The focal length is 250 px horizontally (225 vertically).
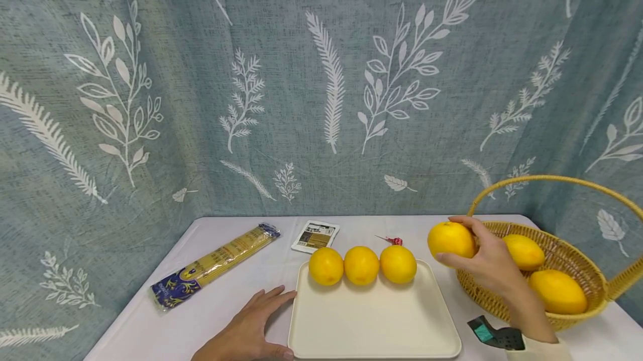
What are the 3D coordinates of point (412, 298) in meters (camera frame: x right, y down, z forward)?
(0.164, 0.272, 0.509)

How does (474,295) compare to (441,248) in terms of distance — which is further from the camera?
(474,295)

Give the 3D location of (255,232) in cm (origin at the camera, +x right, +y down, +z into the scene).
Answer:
(-20.5, 15.5, 65.7)

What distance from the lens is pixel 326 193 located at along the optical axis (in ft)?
2.289

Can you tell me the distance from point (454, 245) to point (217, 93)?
576 mm

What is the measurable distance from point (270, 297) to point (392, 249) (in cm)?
27.5

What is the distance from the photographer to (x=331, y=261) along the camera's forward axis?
0.523 metres

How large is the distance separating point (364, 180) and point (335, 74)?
0.305 m

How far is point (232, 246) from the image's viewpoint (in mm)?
613

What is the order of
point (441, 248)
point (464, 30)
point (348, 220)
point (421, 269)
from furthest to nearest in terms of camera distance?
point (348, 220)
point (421, 269)
point (464, 30)
point (441, 248)

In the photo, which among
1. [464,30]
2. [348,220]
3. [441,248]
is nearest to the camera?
[441,248]

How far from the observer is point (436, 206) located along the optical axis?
0.730 metres

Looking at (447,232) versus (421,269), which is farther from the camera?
(421,269)

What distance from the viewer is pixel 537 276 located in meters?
0.475

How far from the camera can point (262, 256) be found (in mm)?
606

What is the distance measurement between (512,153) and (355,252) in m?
0.477

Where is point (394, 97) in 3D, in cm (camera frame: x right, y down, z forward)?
(13.5, -20.0, 54.2)

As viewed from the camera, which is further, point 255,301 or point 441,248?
point 255,301

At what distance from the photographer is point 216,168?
2.179 ft

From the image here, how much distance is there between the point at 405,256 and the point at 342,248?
15.9 cm

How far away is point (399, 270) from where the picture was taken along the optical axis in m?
0.507

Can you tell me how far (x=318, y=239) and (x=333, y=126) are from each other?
1.055 feet

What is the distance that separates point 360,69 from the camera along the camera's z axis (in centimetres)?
50.4
